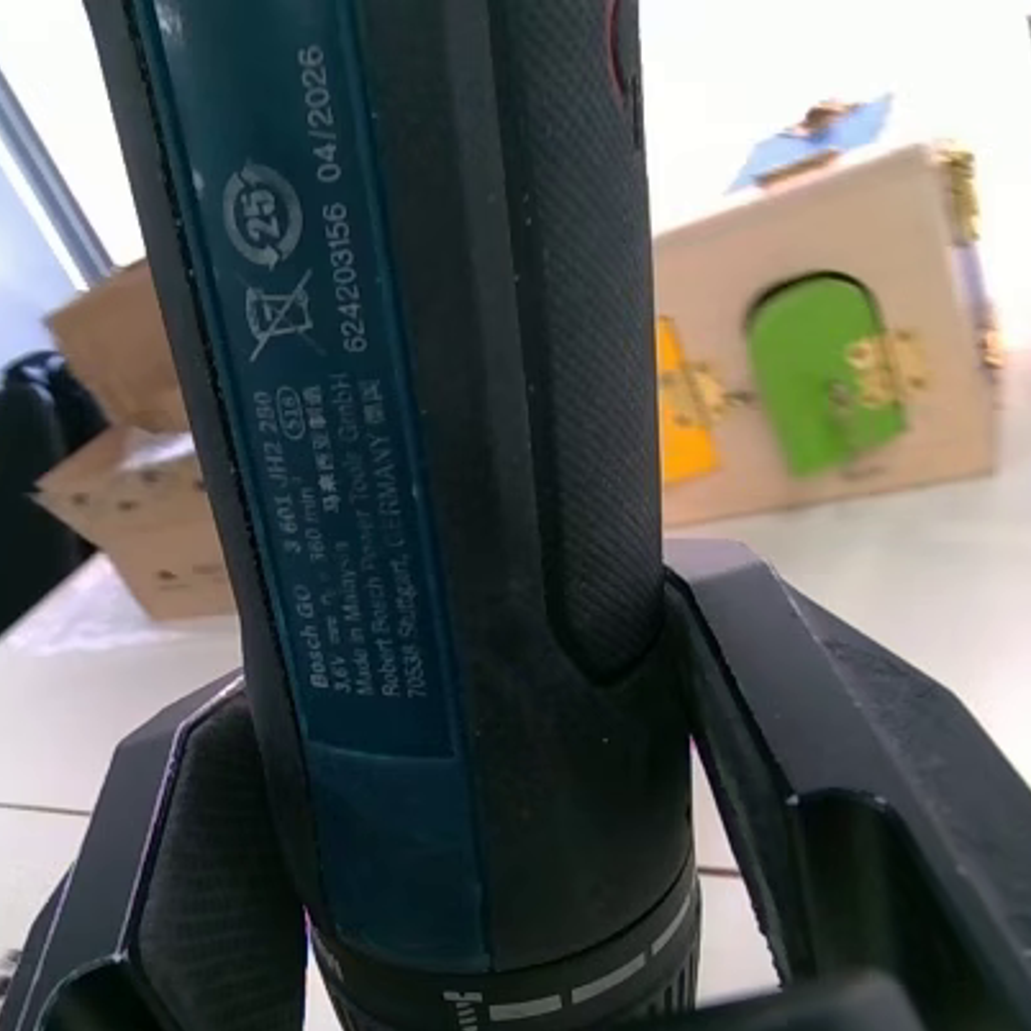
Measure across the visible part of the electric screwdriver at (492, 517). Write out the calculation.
Actual span ~ 3.1 cm
Edges: (222, 536), (657, 506)
Span in the image = sqrt((657 - 222)**2 + (536 - 506)**2) = 436 px
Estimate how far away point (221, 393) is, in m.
0.064
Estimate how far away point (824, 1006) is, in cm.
4.4
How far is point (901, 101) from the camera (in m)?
0.349
